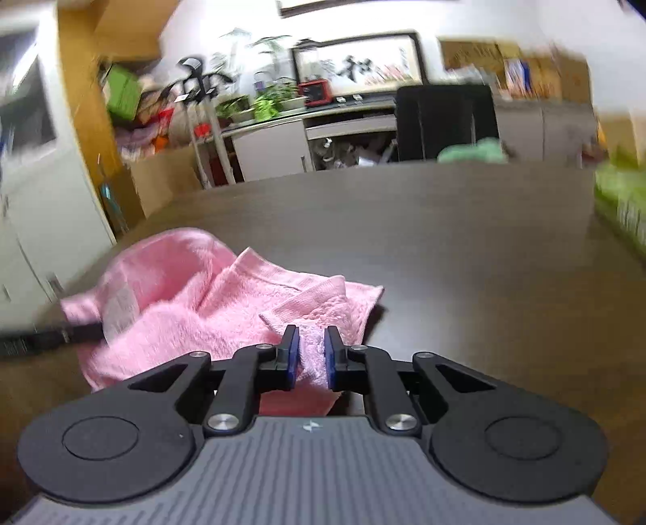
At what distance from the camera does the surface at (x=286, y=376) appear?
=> Approx. 0.3 ft.
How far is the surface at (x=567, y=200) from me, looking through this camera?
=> Approx. 1.0 ft.
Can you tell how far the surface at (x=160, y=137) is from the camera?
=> Approx. 6.0 ft.
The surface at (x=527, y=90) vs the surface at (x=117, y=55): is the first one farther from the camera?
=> No.
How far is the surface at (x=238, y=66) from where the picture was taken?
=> Approx. 5.5 ft.
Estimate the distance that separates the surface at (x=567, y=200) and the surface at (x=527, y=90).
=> Approx. 5.0 ft.
